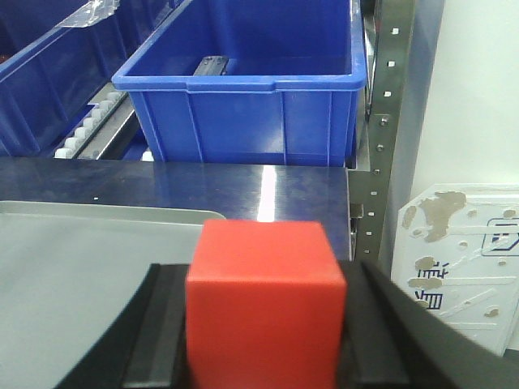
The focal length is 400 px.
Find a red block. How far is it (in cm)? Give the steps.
Position in the image: (265, 284)
Edges: (186, 304), (344, 304)
Size in the image = 344 − 186 = 158 px
True size ≈ 3.2 cm
Depth = focal length × true size ÷ size in the image = 400 × 3.2 ÷ 158 = 8.1 cm
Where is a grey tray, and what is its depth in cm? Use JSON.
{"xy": [75, 259], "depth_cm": 44.9}
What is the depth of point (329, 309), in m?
0.084
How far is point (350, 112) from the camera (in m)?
0.562
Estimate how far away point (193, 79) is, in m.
0.547
